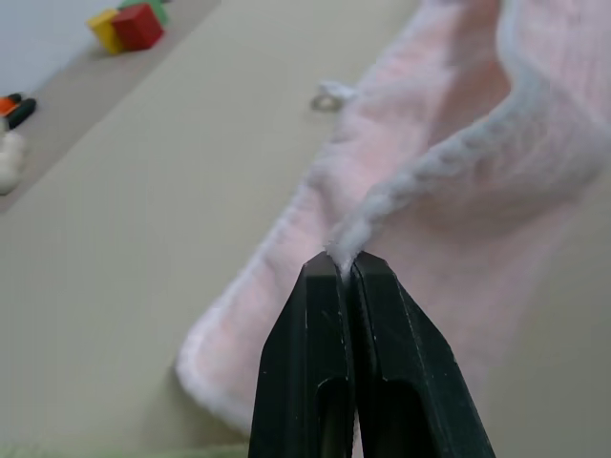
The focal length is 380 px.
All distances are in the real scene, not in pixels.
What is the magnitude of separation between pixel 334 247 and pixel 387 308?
0.023 metres

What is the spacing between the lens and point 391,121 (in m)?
0.231

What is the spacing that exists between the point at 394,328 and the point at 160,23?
0.579 meters

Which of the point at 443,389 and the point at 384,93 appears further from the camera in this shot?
the point at 384,93

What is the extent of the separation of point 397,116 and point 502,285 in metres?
0.128

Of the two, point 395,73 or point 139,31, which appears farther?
point 139,31

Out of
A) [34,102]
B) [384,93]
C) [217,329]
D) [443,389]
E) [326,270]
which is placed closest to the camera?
[443,389]

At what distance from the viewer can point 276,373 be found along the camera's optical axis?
6.0 cm

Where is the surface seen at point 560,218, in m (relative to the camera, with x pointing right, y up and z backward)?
(0.104, 0.005, -0.150)

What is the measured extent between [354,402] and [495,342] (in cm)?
10.7

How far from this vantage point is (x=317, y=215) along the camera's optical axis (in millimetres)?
204

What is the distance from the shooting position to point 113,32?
1.564ft

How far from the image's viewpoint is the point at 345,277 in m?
0.081

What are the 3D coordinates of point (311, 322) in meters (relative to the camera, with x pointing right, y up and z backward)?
(0.001, -0.016, -0.066)

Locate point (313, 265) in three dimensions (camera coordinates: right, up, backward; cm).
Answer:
(0.2, -0.7, -8.1)

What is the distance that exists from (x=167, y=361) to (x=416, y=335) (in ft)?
0.513

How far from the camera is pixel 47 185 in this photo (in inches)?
13.41

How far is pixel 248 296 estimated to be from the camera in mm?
192

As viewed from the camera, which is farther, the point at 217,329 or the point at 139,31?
the point at 139,31

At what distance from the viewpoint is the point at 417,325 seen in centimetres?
6.6

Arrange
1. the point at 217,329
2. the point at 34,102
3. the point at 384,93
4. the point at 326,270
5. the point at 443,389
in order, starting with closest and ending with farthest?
the point at 443,389
the point at 326,270
the point at 217,329
the point at 384,93
the point at 34,102

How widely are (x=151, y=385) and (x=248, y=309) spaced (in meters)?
0.059

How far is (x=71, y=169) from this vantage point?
0.346 metres
